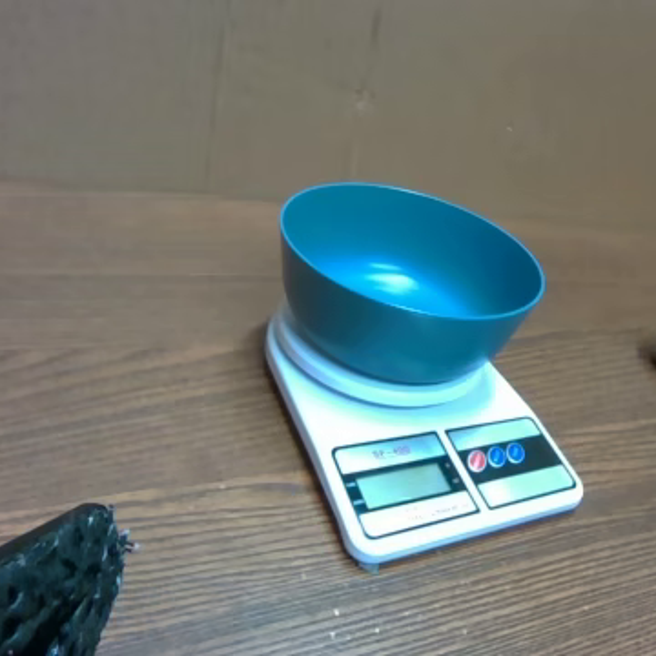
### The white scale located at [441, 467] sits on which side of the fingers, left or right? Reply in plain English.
From the hand's current position, the white scale is to the right.

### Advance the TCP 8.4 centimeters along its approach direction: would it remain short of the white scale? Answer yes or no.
Yes

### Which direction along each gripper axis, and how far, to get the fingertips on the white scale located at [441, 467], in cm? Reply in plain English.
The TCP reaches the white scale located at [441, 467] after a tool-frame translation of 1.8 centimeters to the right, 14.1 centimeters down and 19.1 centimeters forward.

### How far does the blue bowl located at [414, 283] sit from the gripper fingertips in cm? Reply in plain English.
The gap from the gripper tips to the blue bowl is around 35.9 centimeters.

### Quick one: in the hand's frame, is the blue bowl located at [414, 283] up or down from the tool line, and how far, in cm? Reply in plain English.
The gripper's vertical error to the blue bowl located at [414, 283], expressed in its own frame, is 9.4 centimeters down.

